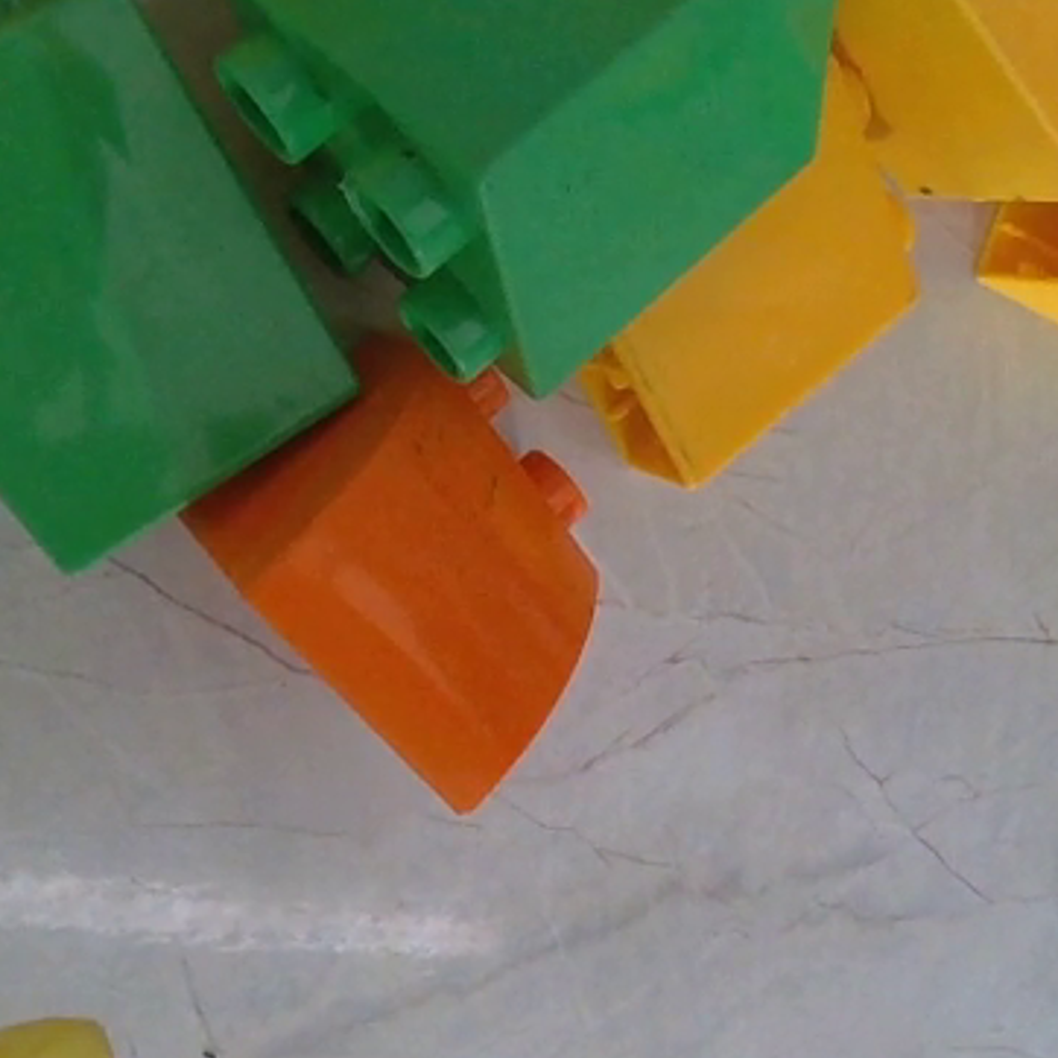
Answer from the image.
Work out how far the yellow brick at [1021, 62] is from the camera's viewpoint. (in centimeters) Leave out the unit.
11.3
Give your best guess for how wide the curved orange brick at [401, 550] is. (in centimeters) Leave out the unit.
3.4
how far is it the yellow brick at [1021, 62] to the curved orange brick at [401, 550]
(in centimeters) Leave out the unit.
7.8
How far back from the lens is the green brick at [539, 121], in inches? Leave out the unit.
3.1
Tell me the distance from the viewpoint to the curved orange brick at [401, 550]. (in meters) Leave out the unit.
0.099
